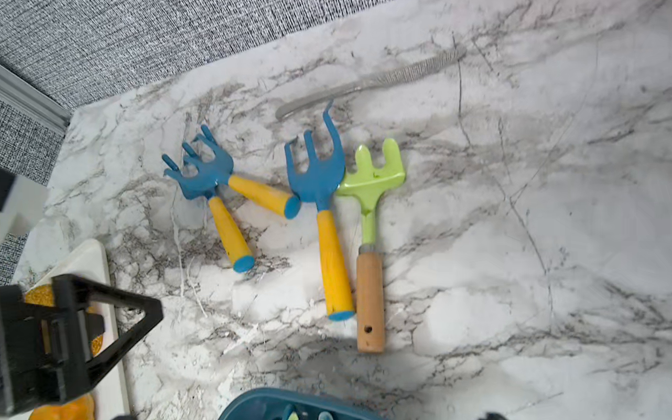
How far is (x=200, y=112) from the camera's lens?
1.762ft

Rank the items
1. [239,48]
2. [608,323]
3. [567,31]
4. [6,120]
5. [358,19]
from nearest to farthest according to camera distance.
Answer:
1. [608,323]
2. [567,31]
3. [358,19]
4. [239,48]
5. [6,120]

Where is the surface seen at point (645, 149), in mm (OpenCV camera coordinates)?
(239, -42, 301)

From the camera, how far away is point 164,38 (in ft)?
1.873

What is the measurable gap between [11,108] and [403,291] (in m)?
0.829

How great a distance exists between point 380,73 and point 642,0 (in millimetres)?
235

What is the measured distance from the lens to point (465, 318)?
294 mm

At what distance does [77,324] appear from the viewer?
19.3cm

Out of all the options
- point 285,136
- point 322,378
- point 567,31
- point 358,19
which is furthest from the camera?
point 358,19

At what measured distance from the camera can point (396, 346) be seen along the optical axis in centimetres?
30.4

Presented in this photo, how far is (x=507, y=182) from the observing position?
328mm

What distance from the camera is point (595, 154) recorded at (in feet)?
1.025

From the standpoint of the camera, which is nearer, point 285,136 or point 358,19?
point 285,136

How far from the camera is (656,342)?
0.816ft

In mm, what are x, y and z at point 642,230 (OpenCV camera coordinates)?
(223, 16, 278)

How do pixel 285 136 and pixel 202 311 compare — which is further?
pixel 285 136

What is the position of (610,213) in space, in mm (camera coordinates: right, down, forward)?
(209, 4, 290)

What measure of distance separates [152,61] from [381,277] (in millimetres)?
549

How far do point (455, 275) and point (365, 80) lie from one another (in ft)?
0.794

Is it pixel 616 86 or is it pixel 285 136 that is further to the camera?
pixel 285 136

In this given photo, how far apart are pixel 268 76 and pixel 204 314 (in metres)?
0.317

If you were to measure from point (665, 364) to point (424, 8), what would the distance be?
392mm

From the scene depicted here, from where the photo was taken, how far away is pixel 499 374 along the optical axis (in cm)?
27.0
